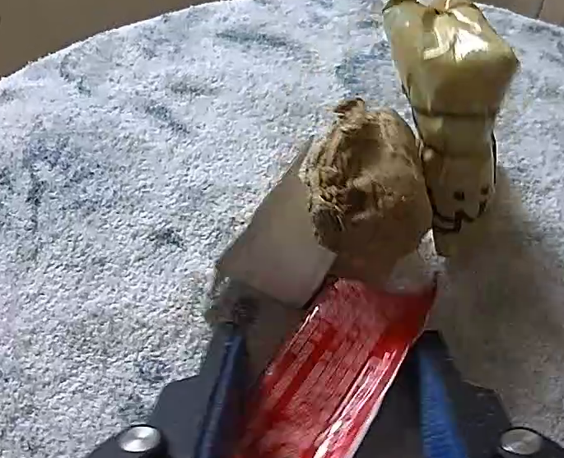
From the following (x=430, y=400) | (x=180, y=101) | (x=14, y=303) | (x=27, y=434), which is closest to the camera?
(x=430, y=400)

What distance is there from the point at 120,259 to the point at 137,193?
0.029 meters

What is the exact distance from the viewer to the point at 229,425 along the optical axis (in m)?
0.103

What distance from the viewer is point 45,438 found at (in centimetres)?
13.4

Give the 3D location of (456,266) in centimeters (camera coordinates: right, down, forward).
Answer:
(5.7, 1.2, 16.7)

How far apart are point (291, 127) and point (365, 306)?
0.100 meters

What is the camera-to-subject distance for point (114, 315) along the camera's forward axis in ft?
0.525

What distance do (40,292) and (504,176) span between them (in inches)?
6.84

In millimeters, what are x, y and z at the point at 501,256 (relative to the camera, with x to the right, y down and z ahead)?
(73, 10, 169)

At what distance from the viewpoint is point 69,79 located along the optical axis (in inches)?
9.50

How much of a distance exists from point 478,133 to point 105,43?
20.5 cm

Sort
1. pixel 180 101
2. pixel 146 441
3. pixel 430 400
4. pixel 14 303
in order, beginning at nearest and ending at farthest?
pixel 146 441 < pixel 430 400 < pixel 14 303 < pixel 180 101

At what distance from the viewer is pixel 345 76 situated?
0.765ft

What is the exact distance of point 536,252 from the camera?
0.555ft

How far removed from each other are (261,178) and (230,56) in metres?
0.083

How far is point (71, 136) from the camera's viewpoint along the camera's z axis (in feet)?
0.700

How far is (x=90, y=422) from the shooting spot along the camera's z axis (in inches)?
5.42

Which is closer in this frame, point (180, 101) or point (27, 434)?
point (27, 434)

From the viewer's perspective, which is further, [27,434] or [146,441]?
[27,434]

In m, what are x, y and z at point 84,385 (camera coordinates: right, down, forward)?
(-0.059, 0.046, 0.145)

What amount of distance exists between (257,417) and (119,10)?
81.3 cm

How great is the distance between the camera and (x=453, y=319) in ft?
0.508
